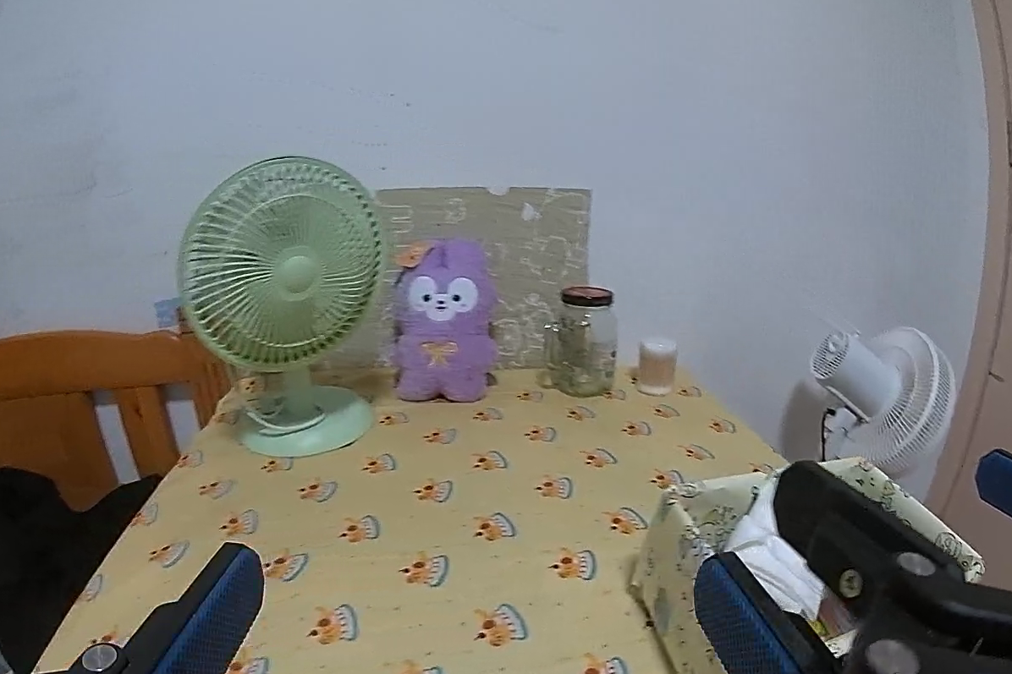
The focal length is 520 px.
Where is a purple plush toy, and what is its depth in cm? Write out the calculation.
Position in the image: (443, 298)
Opposite edges: (445, 240), (445, 397)
Size in pixels = 397 - 240 = 157 px
Physical size ~ 22.0 cm
Depth = focal length * physical size / size in pixels = 520 * 22.0 / 157 = 72.9 cm
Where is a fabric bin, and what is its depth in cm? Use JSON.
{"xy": [664, 566], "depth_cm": 30.0}
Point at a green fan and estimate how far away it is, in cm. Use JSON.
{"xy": [283, 249], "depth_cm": 44.6}
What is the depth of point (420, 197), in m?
0.697
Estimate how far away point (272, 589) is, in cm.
36.5
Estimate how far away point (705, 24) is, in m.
0.610
